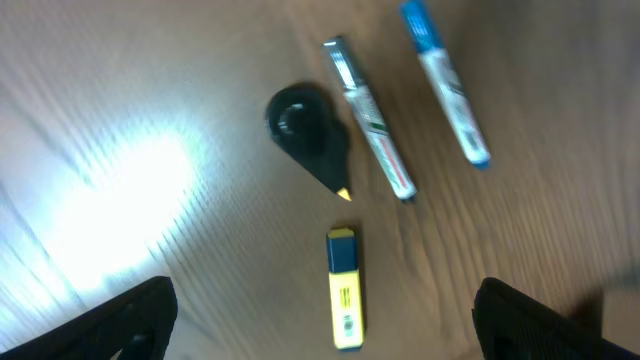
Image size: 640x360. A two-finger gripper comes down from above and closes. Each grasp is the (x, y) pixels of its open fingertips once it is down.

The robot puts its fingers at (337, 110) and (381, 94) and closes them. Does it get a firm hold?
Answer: Yes

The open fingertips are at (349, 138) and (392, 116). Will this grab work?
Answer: Yes

